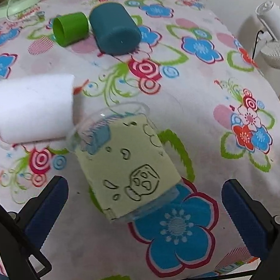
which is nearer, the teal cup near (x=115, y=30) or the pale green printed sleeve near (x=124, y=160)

The pale green printed sleeve

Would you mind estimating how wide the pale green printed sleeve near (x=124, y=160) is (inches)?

2.3 inches

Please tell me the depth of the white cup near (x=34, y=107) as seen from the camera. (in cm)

14.1 centimeters

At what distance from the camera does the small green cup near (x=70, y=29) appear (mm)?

250 millimeters

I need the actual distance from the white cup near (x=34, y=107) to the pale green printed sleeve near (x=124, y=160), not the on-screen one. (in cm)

9.4 centimeters

